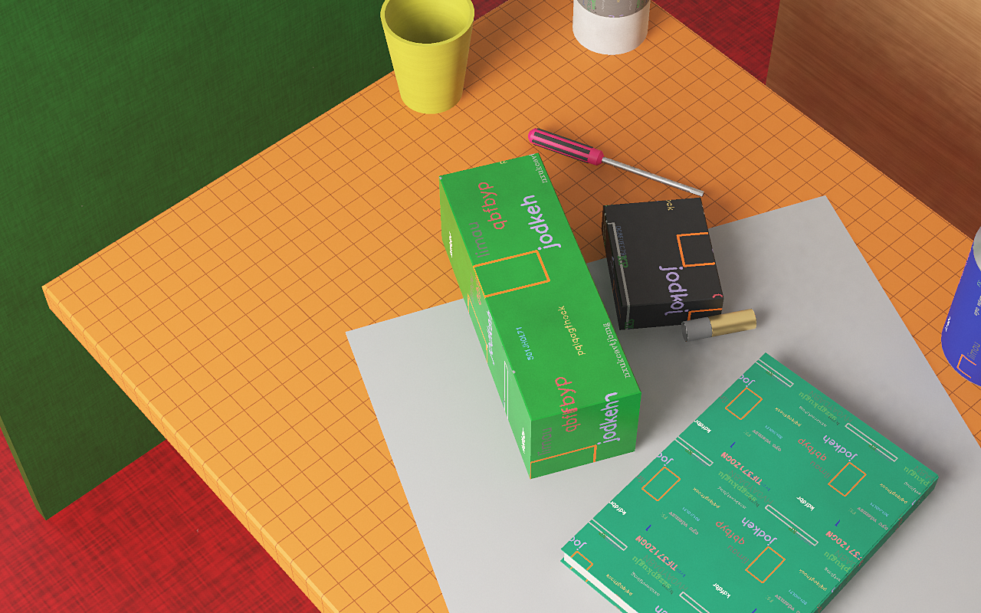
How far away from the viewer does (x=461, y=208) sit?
1.162 meters

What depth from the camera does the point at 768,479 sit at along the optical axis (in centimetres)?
109.7

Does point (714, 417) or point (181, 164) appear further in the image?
point (181, 164)

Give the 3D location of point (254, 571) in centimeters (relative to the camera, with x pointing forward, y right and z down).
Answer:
(179.4, -24.8, 27.8)

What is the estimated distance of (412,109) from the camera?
1314 millimetres

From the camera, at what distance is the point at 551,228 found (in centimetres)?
115.1

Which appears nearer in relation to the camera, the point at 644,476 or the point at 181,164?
the point at 644,476

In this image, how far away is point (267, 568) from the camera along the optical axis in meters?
1.796

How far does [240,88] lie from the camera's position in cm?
160.5

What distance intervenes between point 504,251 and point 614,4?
0.269 meters

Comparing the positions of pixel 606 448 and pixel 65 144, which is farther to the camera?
pixel 65 144

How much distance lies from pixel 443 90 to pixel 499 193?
153 millimetres

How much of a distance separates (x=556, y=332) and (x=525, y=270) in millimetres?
54

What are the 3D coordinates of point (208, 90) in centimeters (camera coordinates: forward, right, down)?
(157.6, -26.0, -19.9)

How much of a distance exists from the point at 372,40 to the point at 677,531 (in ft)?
2.552

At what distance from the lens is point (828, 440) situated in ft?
3.655

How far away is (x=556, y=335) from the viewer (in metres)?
1.098

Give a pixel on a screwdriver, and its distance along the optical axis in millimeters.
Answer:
(595, 156), 1270 millimeters

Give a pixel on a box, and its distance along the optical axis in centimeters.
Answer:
(661,263), 118.8 centimeters
